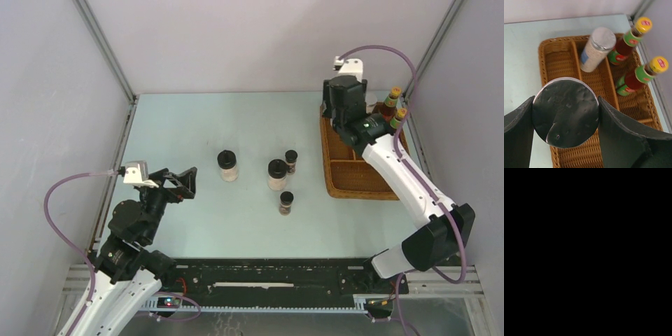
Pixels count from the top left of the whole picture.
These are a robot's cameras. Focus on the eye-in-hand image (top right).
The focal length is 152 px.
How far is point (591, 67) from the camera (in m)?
0.44
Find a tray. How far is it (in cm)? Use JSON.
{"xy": [558, 67], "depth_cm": 46.9}
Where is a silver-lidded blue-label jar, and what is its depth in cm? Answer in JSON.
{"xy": [565, 112], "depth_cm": 11.9}
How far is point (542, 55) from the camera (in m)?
0.42
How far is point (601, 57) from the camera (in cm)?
37.8
